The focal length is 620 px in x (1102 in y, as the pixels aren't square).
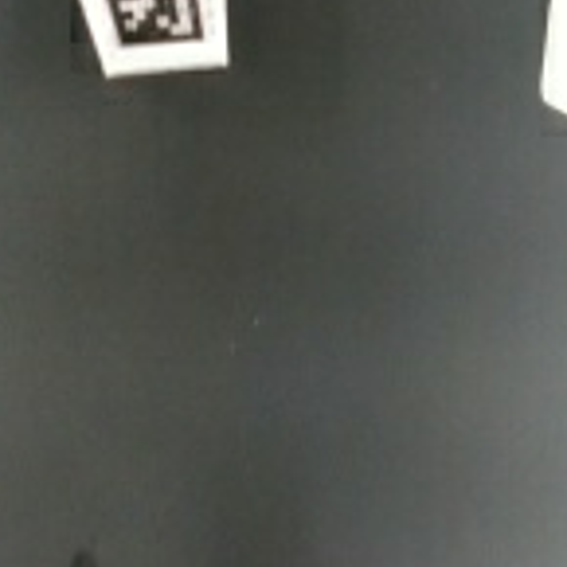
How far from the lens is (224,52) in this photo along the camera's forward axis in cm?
15.6

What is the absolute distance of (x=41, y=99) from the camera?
160 mm

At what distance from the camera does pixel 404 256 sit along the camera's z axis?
15.5cm

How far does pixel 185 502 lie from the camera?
0.481 feet

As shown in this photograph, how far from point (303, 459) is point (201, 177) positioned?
47 mm

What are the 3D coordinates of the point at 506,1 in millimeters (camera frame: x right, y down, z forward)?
(60, -43, 164)

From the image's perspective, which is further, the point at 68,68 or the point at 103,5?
the point at 68,68

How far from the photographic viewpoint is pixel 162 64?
0.514 ft

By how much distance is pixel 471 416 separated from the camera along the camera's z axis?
0.149 meters

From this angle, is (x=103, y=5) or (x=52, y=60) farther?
(x=52, y=60)

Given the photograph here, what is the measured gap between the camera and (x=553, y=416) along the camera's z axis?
14.9 centimetres

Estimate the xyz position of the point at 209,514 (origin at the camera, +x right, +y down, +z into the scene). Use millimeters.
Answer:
(-17, 30, 146)

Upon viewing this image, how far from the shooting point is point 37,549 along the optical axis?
14.5 cm

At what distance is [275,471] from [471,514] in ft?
0.155

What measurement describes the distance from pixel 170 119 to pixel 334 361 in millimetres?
54

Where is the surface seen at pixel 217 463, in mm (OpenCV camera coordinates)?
(-16, 24, 148)

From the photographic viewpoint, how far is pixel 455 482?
0.147m

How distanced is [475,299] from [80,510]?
99mm

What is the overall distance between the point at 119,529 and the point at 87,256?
0.125 ft

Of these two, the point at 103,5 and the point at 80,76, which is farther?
the point at 80,76
